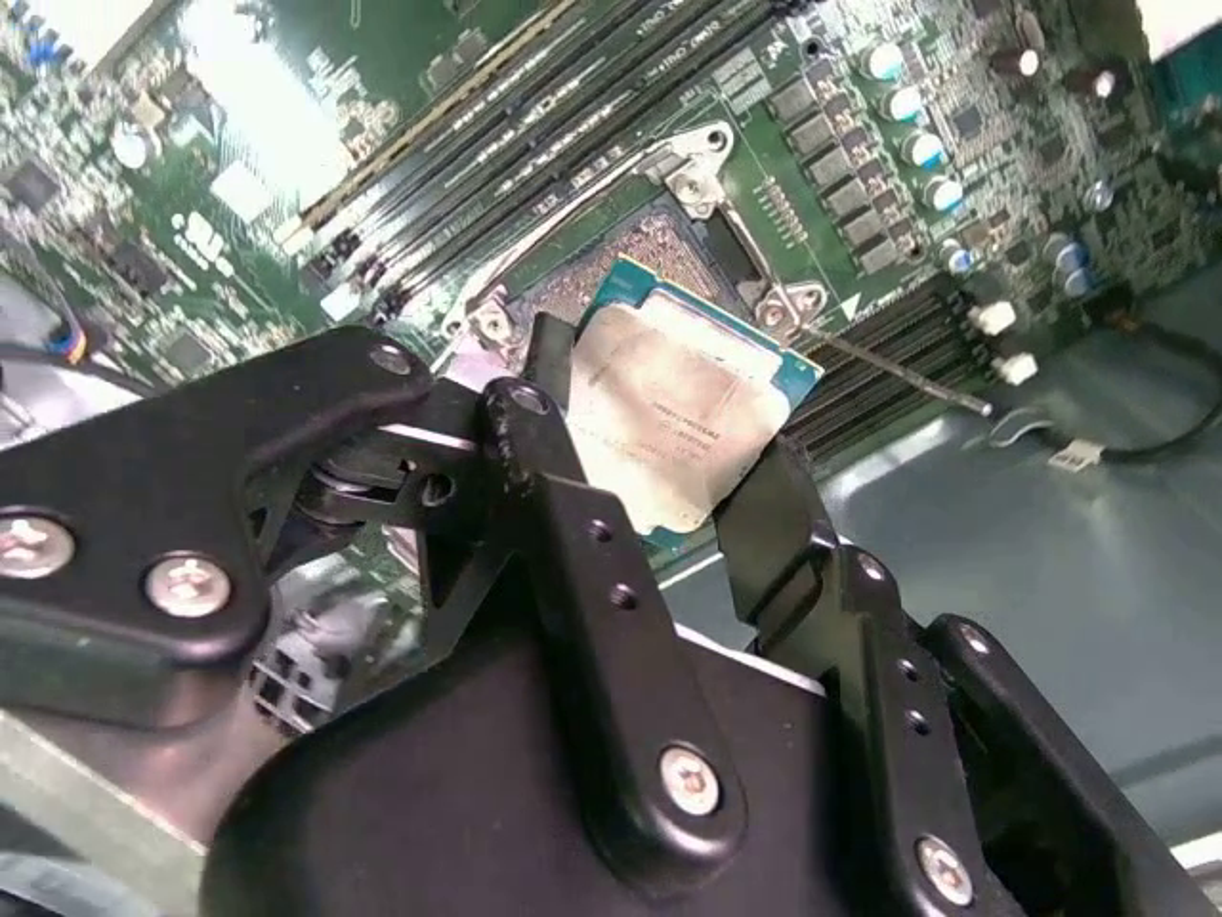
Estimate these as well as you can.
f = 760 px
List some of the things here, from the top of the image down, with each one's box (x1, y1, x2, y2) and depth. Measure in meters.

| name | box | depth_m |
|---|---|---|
| green computer motherboard | [0, 0, 1222, 384] | 0.211 |
| blue-silver capacitor | [861, 42, 903, 82] | 0.191 |
| blue-silver capacitor | [880, 86, 924, 122] | 0.196 |
| blue-silver capacitor | [901, 130, 945, 168] | 0.202 |
| blue-silver capacitor | [922, 176, 964, 212] | 0.209 |
| blue-silver capacitor | [1043, 233, 1094, 298] | 0.219 |
| blue-silver capacitor | [939, 239, 976, 275] | 0.219 |
| black cable | [1033, 315, 1222, 464] | 0.213 |

